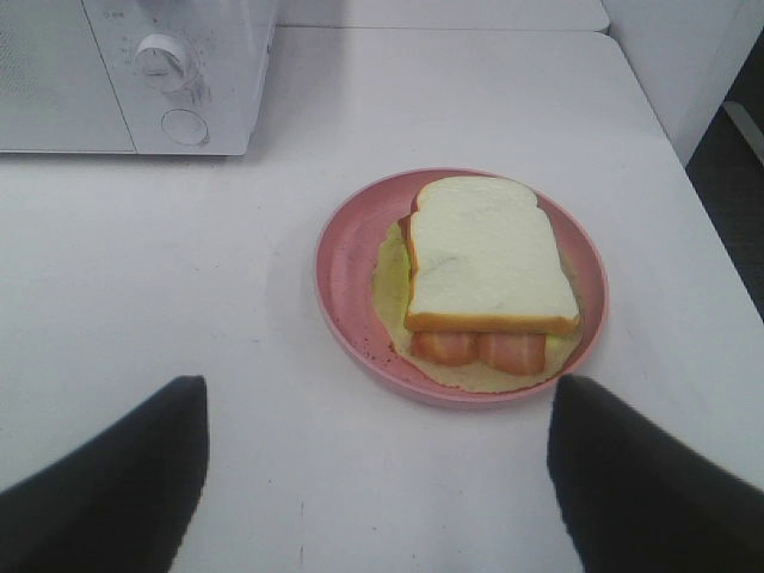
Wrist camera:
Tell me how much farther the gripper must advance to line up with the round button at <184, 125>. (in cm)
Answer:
39.8
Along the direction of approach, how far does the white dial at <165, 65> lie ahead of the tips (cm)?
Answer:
35.0
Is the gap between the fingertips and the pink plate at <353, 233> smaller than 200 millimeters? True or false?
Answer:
False.
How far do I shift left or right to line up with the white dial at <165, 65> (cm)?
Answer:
14.6 left
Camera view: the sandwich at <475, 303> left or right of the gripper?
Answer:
right
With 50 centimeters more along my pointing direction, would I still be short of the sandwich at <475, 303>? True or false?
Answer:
False.
